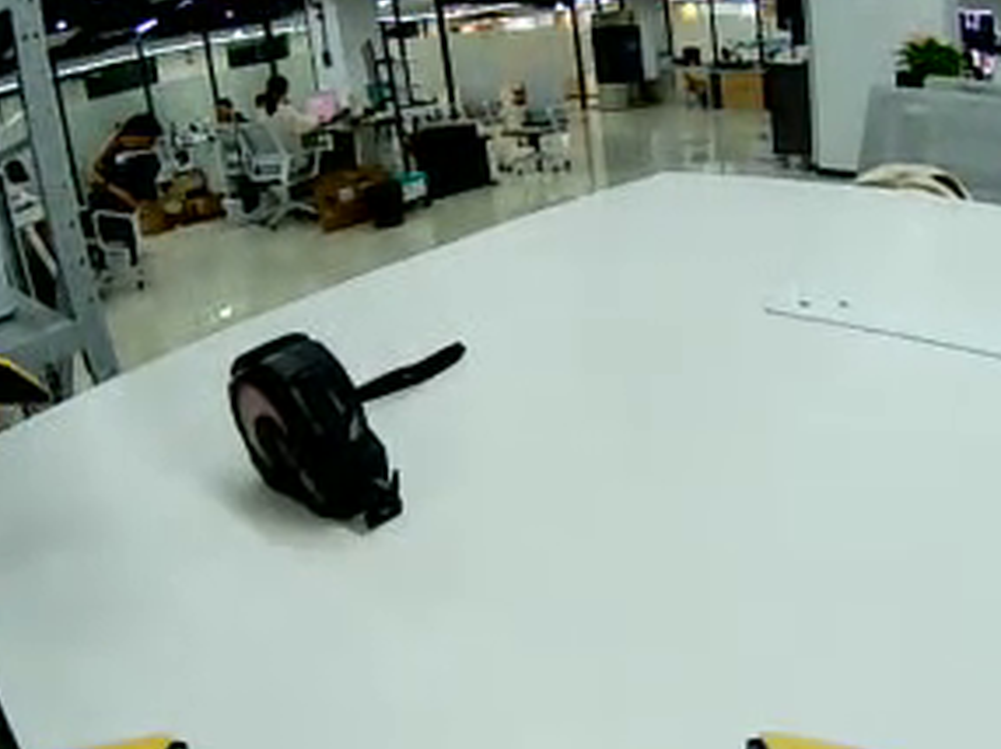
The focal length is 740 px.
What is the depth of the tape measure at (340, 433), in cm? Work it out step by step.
Physical size ~ 7.6 cm
Endpoints: (335, 520), (345, 370)
Size in pixels = sqrt((345 - 335)**2 + (520 - 370)**2) = 150 px
Depth = focal length * physical size / size in pixels = 740 * 7.6 / 150 = 37.5 cm
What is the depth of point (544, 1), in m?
5.395
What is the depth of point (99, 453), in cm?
49.3
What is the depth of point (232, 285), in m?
3.857
